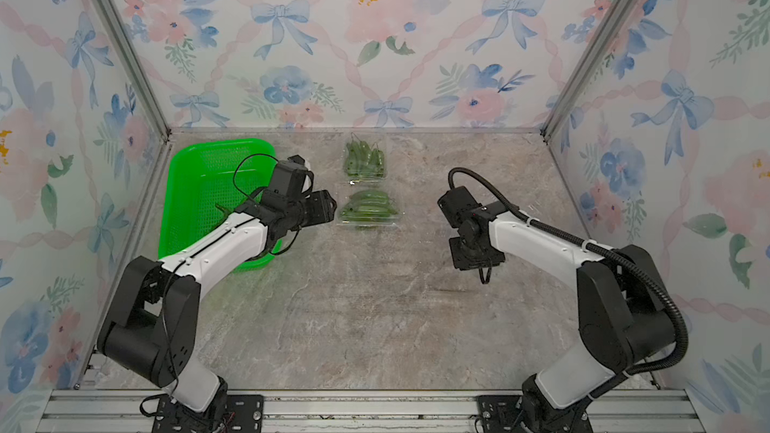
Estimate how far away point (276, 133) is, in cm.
123.5
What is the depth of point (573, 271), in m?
0.51
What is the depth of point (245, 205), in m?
0.68
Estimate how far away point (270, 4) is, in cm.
96.2
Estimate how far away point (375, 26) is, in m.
1.01
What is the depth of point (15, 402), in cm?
69.5
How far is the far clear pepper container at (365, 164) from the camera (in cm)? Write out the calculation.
Opposite edges: (342, 159), (388, 168)
Real size ≈ 12.8 cm
Apparent size = sqrt((388 - 342)^2 + (168 - 159)^2) = 47 px
Focal length ≈ 400 px
Depth = focal length * real size / apparent size = 400 * 12.8 / 47 = 108.9 cm
